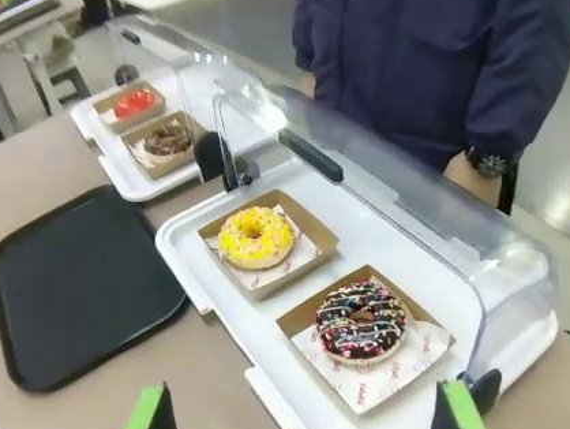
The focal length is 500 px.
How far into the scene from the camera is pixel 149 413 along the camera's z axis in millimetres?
112

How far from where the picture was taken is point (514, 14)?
448mm

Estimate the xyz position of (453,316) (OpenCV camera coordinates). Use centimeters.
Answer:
(16.7, 9.9, 46.6)

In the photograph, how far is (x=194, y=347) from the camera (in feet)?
1.749

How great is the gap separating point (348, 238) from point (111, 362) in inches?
12.41

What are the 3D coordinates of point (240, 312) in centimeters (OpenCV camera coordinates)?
(-4.9, 10.7, 53.8)

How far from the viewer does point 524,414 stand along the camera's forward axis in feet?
1.236

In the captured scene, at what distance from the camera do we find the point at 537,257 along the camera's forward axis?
1.043ft

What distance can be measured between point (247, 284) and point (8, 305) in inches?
14.98

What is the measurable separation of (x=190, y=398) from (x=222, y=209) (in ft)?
0.887

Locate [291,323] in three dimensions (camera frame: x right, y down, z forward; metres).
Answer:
(0.006, 0.108, 0.490)

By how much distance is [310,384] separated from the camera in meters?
0.451

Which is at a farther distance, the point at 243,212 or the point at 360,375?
the point at 243,212

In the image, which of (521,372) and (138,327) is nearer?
(521,372)

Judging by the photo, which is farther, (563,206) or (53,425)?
(563,206)

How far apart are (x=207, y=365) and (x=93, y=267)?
262 mm

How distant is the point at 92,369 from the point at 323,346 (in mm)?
279

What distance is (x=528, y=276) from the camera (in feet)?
1.024

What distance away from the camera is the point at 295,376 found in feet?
1.518

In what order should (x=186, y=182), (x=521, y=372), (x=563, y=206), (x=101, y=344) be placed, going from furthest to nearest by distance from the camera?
(x=563, y=206)
(x=186, y=182)
(x=101, y=344)
(x=521, y=372)

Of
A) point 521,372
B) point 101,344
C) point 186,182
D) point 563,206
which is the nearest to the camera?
point 521,372

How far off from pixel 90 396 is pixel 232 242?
0.805 ft

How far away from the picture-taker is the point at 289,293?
541mm
